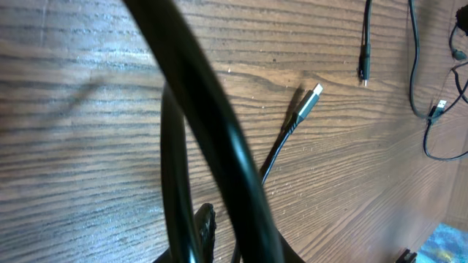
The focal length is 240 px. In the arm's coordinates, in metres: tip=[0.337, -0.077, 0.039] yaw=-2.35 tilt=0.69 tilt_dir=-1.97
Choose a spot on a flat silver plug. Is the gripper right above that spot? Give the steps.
Flat silver plug: at (306, 106)
Going straight down, the gripper lands at: (177, 174)
Gap right in the picture ≈ 0.108 m
Gap up in the picture ≈ 0.033 m
Picture right, in the arm's axes = (cos(yaw), sin(yaw)) = (cos(-2.35), sin(-2.35)) = (-0.703, -0.711)
Picture up, in the arm's axes = (-sin(yaw), cos(yaw)) = (0.711, -0.703)
Move = gap right × picture right + gap up × picture up = 0.108 × (-0.703, -0.711) + 0.033 × (0.711, -0.703) = (-0.052, -0.100) m
Target = tip + move = (0.337, -0.077) + (-0.052, -0.100) = (0.285, -0.177) m
Length of the move = √((-0.052)² + (-0.100)²) = 0.113 m
Lined up (within 0.02 m)? 0.113 ≥ 0.02, so no
